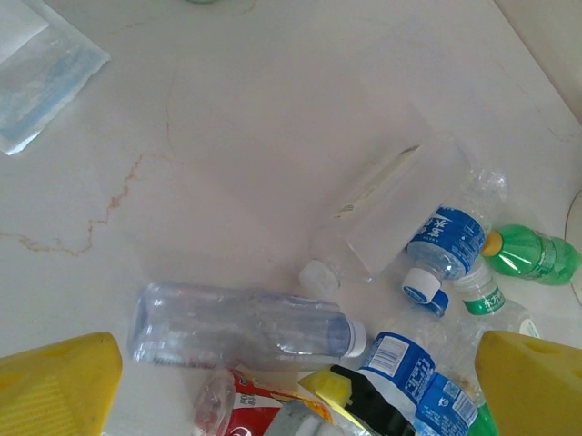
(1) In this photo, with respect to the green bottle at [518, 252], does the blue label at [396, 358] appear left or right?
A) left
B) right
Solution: A) left
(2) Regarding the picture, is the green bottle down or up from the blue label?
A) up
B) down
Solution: A) up
